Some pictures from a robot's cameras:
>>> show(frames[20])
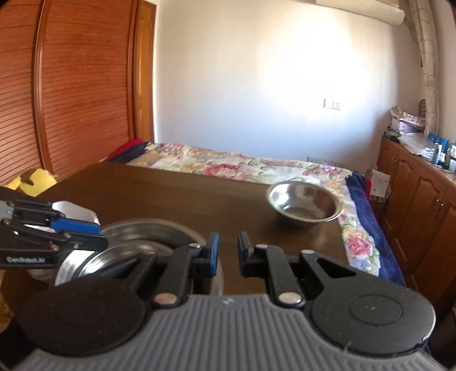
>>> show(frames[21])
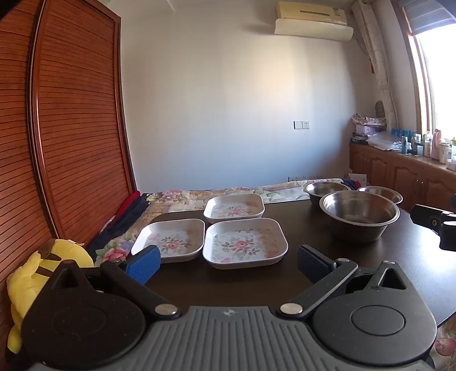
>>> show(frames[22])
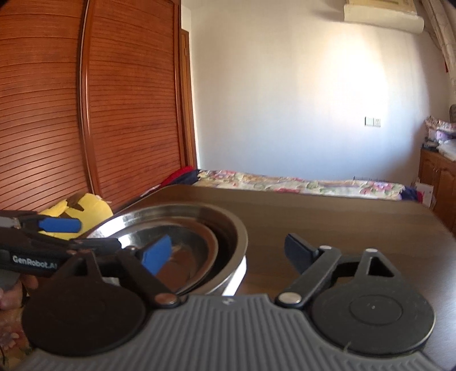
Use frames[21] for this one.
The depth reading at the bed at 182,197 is 1.44 m.
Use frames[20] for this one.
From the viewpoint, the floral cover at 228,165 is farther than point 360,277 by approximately 1.22 m.
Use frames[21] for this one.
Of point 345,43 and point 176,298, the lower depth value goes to point 176,298.
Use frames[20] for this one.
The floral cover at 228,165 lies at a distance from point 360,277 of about 1.23 m.
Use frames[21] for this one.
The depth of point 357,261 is 0.30 m.
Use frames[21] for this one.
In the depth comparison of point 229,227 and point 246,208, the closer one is point 229,227.
